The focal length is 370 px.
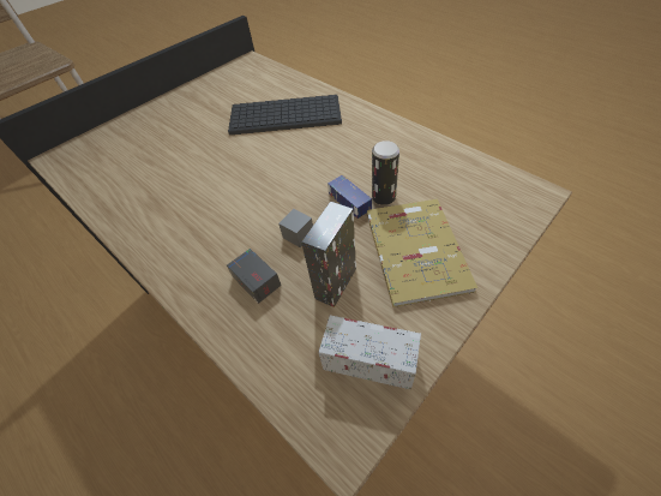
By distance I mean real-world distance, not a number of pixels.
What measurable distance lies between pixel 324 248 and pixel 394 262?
20.5cm

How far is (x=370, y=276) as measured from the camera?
685mm

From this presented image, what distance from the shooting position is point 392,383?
555 millimetres

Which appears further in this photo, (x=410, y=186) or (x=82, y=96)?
(x=82, y=96)

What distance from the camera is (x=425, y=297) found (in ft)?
2.072

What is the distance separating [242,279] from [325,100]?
0.614 m

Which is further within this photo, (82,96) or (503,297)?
(503,297)

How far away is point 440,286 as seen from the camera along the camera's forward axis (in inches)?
25.26

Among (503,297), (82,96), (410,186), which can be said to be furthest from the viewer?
(503,297)

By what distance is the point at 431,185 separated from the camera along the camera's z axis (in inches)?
32.16

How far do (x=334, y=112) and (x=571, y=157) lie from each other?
57.34 inches

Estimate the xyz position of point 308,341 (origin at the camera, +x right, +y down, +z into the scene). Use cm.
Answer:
(-3.5, 15.7, 61.9)

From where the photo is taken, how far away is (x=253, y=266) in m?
0.672

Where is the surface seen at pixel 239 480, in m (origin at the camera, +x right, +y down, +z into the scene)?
(-0.263, 0.677, 1.091)

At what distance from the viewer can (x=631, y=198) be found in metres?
1.600

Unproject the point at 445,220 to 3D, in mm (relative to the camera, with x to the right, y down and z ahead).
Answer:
(234, -56, 732)

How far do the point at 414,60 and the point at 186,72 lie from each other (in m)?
1.843

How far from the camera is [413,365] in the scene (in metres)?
0.505

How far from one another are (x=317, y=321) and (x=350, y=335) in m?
0.113

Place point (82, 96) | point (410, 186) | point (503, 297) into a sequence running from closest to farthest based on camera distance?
1. point (410, 186)
2. point (82, 96)
3. point (503, 297)

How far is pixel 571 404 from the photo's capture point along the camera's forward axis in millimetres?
1121

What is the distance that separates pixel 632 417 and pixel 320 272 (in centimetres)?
117.5
